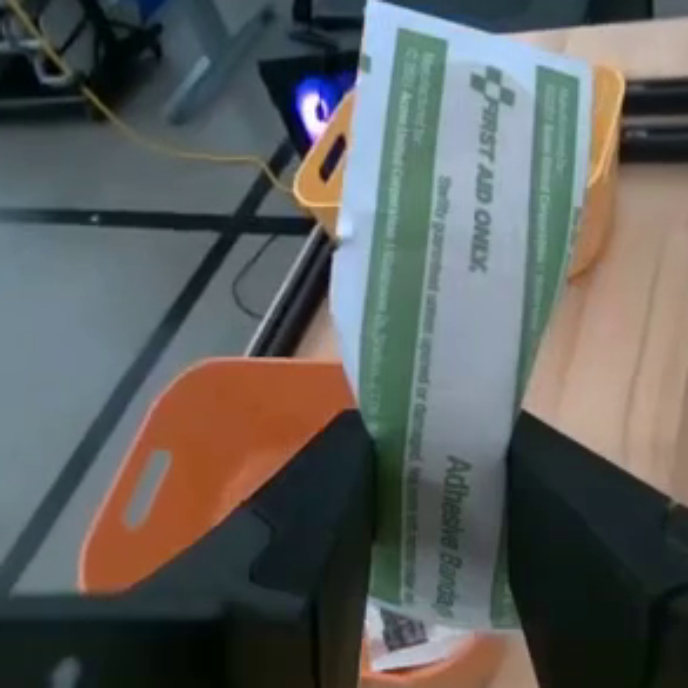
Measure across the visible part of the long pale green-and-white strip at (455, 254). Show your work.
Physical span ≈ 7.9 cm
Edge pixels: (410, 616), (483, 31)
Span in the image = √((483 - 410)² + (616 - 31)²) = 590 px
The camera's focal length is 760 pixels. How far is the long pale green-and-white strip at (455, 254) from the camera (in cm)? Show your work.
Distance = focal length × physical span / span in the image = 760 × 7.9 / 590 = 10.2 cm
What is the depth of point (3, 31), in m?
2.636
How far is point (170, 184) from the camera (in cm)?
235.6
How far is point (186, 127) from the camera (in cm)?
256.3
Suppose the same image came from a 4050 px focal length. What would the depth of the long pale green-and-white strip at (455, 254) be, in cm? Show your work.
Distance = focal length × physical span / span in the image = 4050 × 7.9 / 590 = 54.2 cm
